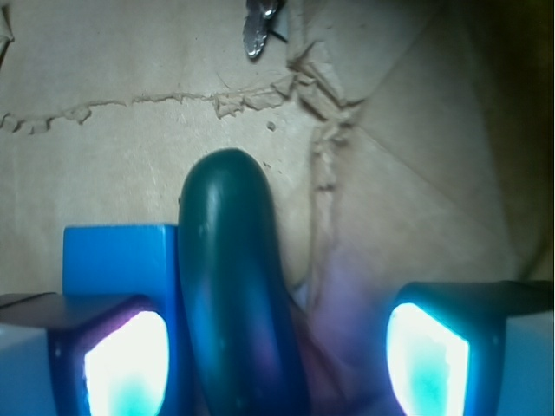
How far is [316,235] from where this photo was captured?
8.1cm

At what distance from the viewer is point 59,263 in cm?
8.2

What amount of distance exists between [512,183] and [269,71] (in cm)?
7.7

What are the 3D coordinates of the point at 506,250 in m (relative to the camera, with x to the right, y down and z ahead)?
(0.069, 0.011, 0.076)

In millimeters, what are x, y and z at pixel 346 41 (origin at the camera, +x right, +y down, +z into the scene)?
(24, -50, 82)

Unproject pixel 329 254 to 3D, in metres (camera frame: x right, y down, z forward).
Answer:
(0.018, 0.012, 0.080)

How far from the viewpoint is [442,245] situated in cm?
7.8

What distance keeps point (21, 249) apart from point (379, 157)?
4.37 inches

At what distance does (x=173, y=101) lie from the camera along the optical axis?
0.281ft

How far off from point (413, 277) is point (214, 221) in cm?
5.7

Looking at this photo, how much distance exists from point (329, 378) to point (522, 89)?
0.101 metres

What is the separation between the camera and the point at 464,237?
0.254 ft

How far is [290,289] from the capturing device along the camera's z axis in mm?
80

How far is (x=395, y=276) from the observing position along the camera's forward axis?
0.079 m

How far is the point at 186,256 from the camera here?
70 millimetres

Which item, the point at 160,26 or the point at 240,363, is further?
the point at 160,26

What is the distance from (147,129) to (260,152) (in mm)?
35

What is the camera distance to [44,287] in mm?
82

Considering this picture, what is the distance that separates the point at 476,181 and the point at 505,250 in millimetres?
21
